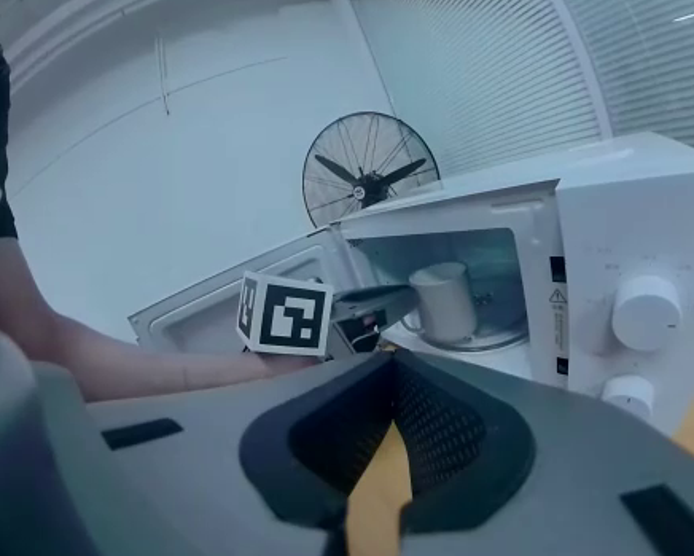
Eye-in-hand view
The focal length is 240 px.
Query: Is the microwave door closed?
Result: No, it's open
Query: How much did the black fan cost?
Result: Can't tell from the photo
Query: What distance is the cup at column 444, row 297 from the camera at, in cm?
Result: 28.2 centimetres
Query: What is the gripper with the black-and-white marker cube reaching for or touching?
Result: A whitish cup
